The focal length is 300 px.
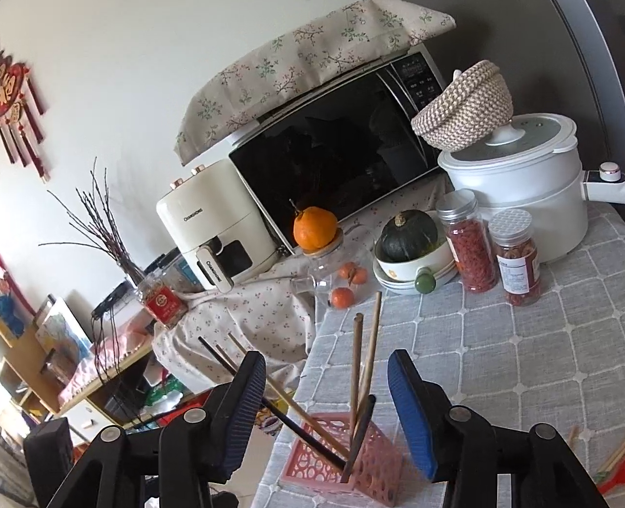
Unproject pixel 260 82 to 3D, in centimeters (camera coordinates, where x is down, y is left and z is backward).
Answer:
(-31.7, 9.9, -48.4)

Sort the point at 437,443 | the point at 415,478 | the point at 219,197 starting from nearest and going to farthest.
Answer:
the point at 437,443 < the point at 415,478 < the point at 219,197

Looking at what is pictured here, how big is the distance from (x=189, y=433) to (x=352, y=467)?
0.605 ft

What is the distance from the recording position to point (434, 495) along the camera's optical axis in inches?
7.90

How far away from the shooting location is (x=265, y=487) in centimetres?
30.6

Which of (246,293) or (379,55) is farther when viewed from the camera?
(246,293)

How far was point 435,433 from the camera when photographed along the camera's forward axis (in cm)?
6.5

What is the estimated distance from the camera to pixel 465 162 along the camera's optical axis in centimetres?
35.7

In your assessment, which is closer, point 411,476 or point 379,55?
point 411,476

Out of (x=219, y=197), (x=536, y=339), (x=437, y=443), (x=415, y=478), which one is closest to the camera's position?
(x=437, y=443)

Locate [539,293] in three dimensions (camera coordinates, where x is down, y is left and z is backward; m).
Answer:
(0.046, -0.302, -0.315)

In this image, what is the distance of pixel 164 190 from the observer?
876 millimetres

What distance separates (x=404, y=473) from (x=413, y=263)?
29.1 centimetres

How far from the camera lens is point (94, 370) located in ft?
2.825

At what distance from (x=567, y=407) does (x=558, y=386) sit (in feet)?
0.091

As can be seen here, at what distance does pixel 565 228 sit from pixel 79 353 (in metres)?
1.652

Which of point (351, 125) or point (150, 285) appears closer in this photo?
point (351, 125)

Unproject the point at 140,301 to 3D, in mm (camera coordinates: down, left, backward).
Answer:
(120, 479, -732)

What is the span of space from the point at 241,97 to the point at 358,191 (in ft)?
0.964

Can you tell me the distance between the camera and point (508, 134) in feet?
1.112

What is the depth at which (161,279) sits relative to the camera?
0.760 metres

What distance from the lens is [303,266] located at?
665 mm

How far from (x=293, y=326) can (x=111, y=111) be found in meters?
0.910
